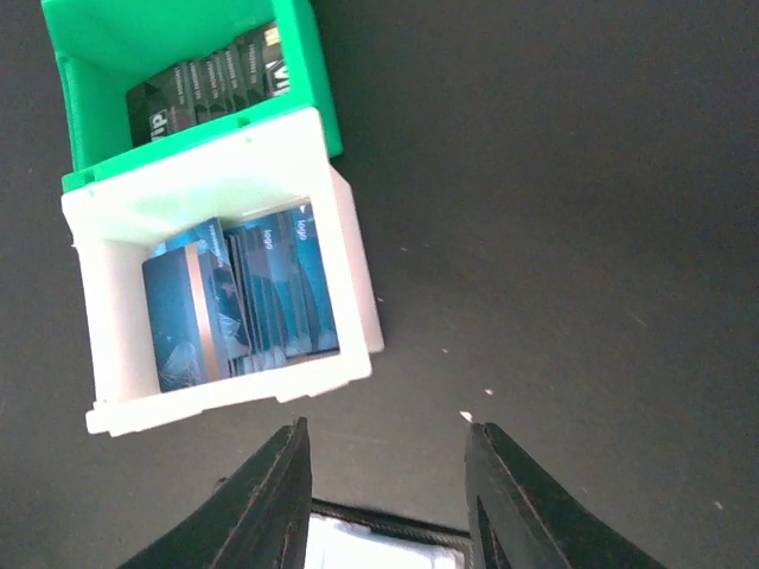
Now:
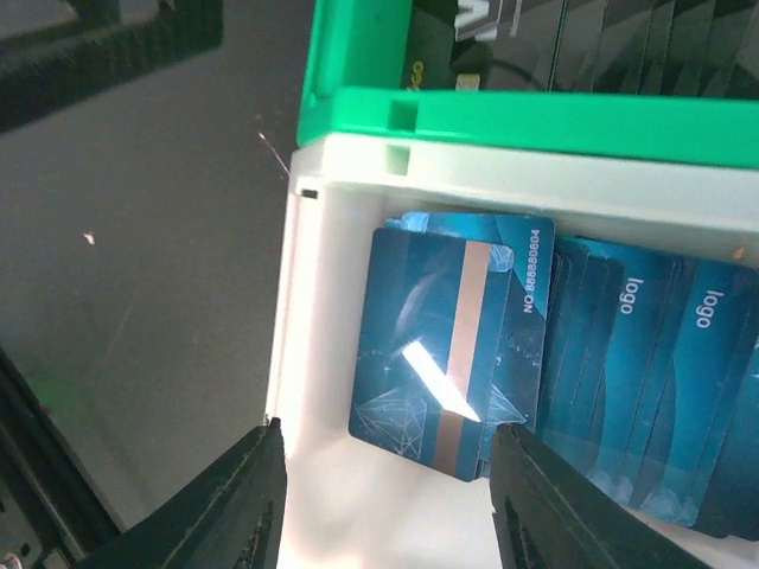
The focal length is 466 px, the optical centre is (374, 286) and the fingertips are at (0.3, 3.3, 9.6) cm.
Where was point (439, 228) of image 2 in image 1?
[171, 247]
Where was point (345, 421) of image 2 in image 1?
[156, 385]
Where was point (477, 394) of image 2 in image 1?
[214, 325]
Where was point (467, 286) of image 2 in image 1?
[192, 270]
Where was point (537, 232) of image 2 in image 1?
[212, 226]
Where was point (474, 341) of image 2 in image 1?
[203, 296]
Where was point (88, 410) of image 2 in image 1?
out of view
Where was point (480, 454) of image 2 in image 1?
[229, 356]
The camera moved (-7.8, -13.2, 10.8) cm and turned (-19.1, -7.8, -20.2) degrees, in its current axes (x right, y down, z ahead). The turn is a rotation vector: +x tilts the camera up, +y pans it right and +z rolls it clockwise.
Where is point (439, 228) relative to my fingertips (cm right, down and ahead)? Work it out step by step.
Same point in image 1: (171, 247)
Lens distortion: small
Without the rotation = (171, 247) rotated by (19.1, 7.8, 20.2) degrees = (279, 25)
Shift in y = 25 − 228 = -203 px
Pixels from centre = 25 − 286 = -261 px
Depth = (focal length × move down − pixels from centre × move ahead) ÷ shift = (466 × (-13.2) − (-261) × 10.8) ÷ (-203) = (-6151.2 − (-2818.8)) ÷ (-203) = -3332.4 ÷ (-203) = 16.4 cm
Right of the camera = (x − centre x) × depth ÷ focal length = (439 − 374) × 16.4 ÷ 466 = 2.3 cm
Down from the camera = (y − centre y) × depth ÷ focal length = (228 − 286) × 16.4 ÷ 466 = -2.0 cm
From the fingertips = (right, down, depth) − fingertips = (2.3, -2.0, 16.4) − (0.3, 3.3, 9.6) = (2.0, -5.3, 6.8) cm
Would the fingertips close on that exact spot? no
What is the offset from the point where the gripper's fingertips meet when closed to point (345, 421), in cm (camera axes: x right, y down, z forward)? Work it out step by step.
Same point in image 1: (156, 385)
Lens distortion: small
Without the rotation = (156, 385) rotated by (19.1, 7.8, 20.2) degrees = (234, 163)
Shift in y = 163 − 421 = -258 px
Pixels from centre = 163 − 286 = -123 px
Depth = (focal length × move down − pixels from centre × move ahead) ÷ shift = (466 × (-13.2) − (-123) × 10.8) ÷ (-258) = (-6151.2 − (-1328.4)) ÷ (-258) = -4822.8 ÷ (-258) = 18.7 cm
Right of the camera = (x − centre x) × depth ÷ focal length = (345 − 374) × 18.7 ÷ 466 = -1.2 cm
Down from the camera = (y − centre y) × depth ÷ focal length = (421 − 286) × 18.7 ÷ 466 = 5.4 cm
From the fingertips = (right, down, depth) − fingertips = (-1.2, 5.4, 18.7) − (0.3, 3.3, 9.6) = (-1.5, 2.1, 9.1) cm
Would the fingertips close on that exact spot? no
